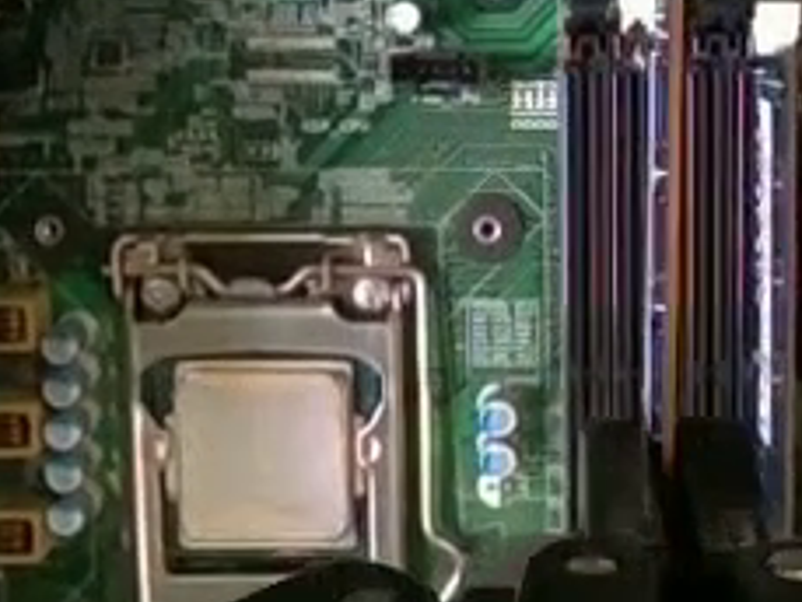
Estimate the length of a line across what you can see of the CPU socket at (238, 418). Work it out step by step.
True size ~ 4.8 cm
Edge pixels: (134, 427), (416, 403)
Size in pixels = sqrt((416 - 134)**2 + (427 - 403)**2) = 283 px
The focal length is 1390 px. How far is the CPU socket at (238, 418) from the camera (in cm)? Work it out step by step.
Distance = focal length * true size / size in pixels = 1390 * 4.8 / 283 = 23.6 cm
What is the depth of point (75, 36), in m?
0.234
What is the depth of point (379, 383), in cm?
23.4
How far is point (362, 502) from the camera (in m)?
0.235
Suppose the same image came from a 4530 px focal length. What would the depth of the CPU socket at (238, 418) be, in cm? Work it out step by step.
Distance = focal length * true size / size in pixels = 4530 * 4.8 / 283 = 76.8 cm
